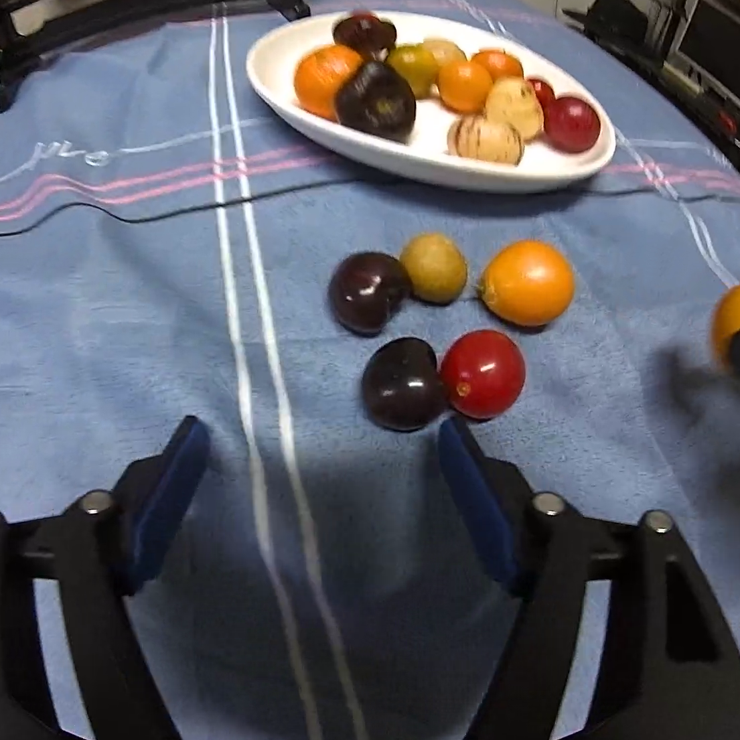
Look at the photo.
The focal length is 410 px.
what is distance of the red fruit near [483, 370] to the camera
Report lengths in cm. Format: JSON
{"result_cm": 12.5}
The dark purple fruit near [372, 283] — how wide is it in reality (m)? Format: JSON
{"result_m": 0.027}
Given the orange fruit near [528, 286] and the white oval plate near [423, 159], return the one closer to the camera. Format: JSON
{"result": "orange fruit"}
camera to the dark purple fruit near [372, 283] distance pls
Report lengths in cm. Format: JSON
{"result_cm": 14.8}
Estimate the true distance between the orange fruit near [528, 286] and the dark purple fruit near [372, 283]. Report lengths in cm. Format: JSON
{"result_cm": 6.1}
